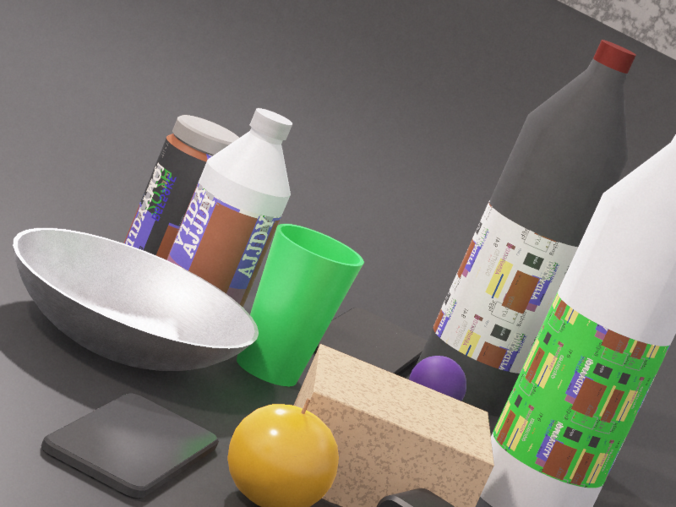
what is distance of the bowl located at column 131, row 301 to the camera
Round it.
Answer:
The camera is 5 ft from the bowl located at column 131, row 301.
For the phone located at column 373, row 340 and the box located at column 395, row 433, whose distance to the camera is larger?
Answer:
The phone, by depth.
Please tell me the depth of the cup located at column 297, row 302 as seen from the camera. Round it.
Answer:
Maybe 5 ft.
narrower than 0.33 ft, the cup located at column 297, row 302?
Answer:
yes
